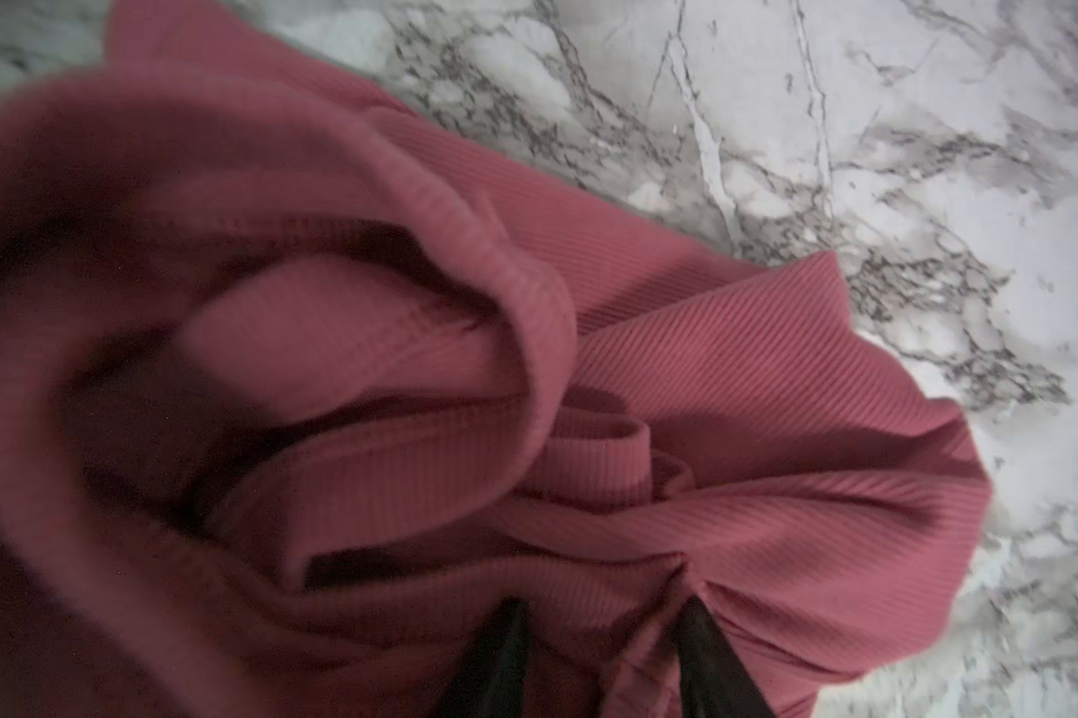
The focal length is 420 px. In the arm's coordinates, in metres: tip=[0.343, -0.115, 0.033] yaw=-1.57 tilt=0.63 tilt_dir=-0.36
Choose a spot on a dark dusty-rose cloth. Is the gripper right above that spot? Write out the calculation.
Dark dusty-rose cloth: pixel (631, 435)
Where the gripper would land: (593, 622)
Gap right in the image ≈ 0.006 m
Gap up in the image ≈ 0.039 m
Image right, in the arm's axes = (cos(yaw), sin(yaw)) = (cos(-1.57), sin(-1.57)) = (0.001, -1.000)
Image up, in the arm's axes = (-sin(yaw), cos(yaw)) = (1.000, 0.001)
Move = gap right × image right + gap up × image up = 0.006 × (0.001, -1.000) + 0.039 × (1.000, 0.001) = (0.039, -0.006) m
New position = tip + move = (0.343, -0.115) + (0.039, -0.006) = (0.382, -0.121) m
Distance to move = √(0.039² + (-0.006)²) = 0.039 m
Lined up (within 0.02 m)? 0.039 ≥ 0.02, so no
